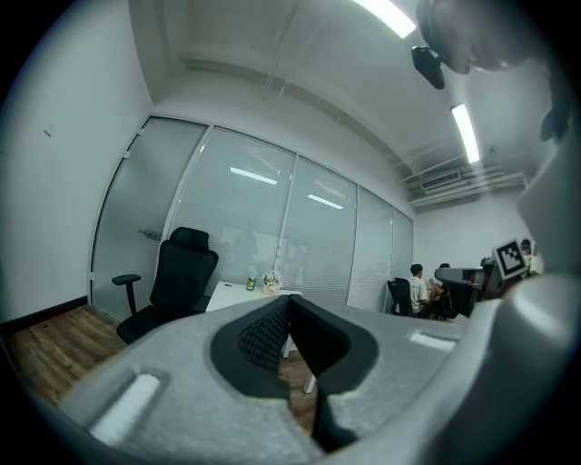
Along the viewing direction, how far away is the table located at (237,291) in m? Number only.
0.9
